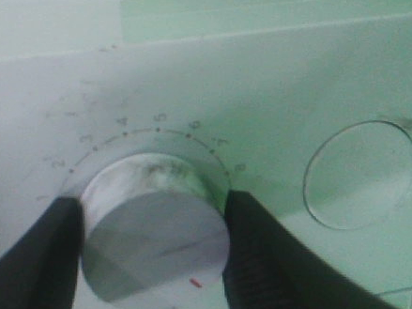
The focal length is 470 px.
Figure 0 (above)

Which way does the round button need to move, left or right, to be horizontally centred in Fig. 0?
left
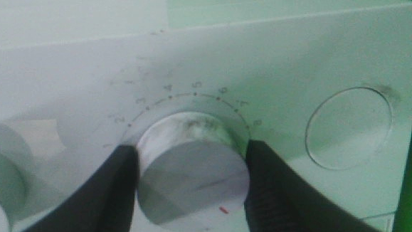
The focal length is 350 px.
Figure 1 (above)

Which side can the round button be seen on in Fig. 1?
right
